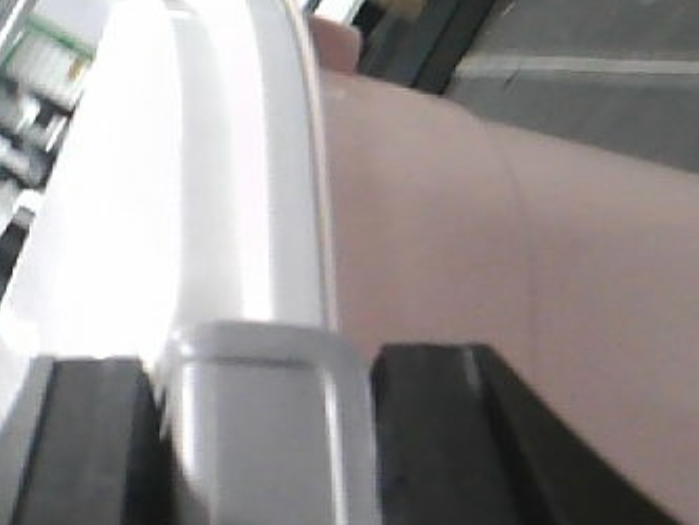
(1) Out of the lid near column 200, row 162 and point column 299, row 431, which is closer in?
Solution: Point column 299, row 431.
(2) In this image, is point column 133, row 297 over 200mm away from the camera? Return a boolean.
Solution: False
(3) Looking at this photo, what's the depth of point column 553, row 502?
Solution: About 84mm.
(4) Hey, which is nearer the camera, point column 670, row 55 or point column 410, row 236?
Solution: Point column 410, row 236.
